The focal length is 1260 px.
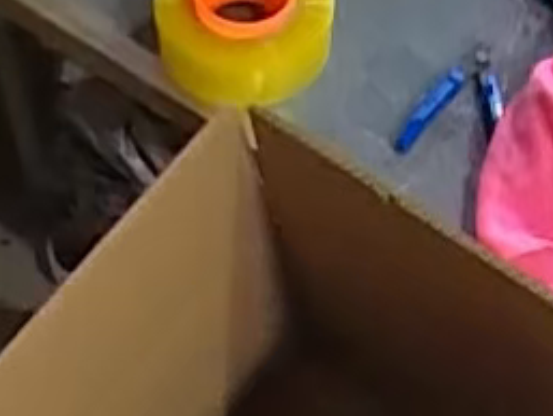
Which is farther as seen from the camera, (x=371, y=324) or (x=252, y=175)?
(x=371, y=324)

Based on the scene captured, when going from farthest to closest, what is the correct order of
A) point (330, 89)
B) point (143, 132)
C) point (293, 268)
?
point (143, 132)
point (330, 89)
point (293, 268)

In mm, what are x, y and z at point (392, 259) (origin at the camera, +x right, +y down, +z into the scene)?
(74, 33, 811)

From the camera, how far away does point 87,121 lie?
3.660ft

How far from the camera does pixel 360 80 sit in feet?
3.287

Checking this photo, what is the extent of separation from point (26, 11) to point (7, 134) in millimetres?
240

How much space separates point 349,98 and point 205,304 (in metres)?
0.217

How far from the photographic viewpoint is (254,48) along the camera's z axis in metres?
0.929

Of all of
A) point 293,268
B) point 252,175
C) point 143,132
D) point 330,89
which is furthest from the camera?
point 143,132

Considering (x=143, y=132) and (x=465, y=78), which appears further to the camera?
(x=143, y=132)

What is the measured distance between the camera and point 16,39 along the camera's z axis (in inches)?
41.10

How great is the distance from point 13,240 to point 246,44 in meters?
0.515

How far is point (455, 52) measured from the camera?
0.996 m

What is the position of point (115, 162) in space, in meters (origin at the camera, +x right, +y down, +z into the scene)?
(-0.150, -0.042, 1.167)

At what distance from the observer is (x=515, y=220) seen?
900mm

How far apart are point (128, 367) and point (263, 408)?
7.94 inches

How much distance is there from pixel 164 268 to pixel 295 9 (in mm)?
233

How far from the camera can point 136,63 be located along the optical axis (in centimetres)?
99.1

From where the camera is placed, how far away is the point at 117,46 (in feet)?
3.209

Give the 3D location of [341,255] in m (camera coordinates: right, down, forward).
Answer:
(0.043, 0.032, 0.843)

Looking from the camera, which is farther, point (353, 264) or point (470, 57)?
point (470, 57)

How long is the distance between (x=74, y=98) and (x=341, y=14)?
249 millimetres

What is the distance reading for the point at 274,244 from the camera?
86.0 centimetres
